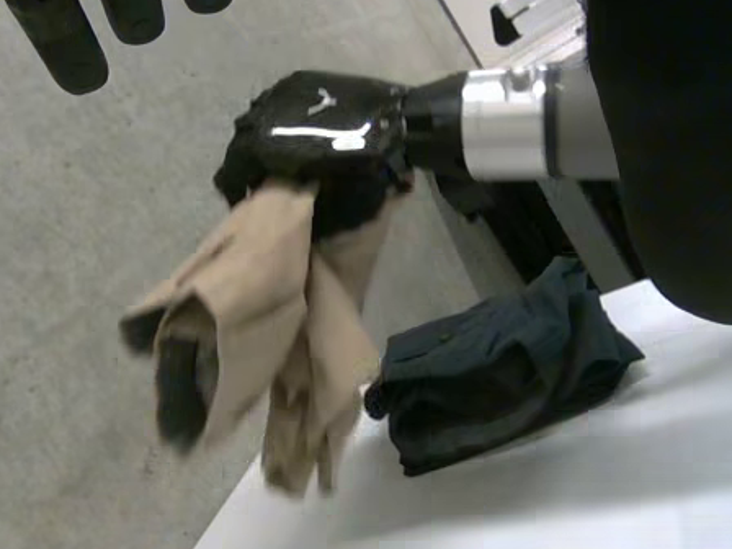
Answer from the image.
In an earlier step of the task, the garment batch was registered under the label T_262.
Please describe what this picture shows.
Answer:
A black robotic hand on a metallic arm holds a beige garment above a concrete floor, beside a white surface on which a dark folded garment rests.
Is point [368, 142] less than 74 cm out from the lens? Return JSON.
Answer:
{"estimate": true}
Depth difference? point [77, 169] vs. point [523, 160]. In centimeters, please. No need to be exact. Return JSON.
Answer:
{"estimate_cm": 46}
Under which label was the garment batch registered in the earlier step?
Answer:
The garment batch was registered under the label T_262.
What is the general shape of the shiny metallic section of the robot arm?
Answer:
The shiny metallic section is cylindrical.
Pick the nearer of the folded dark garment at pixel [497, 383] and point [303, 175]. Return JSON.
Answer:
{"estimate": "point [303, 175]"}
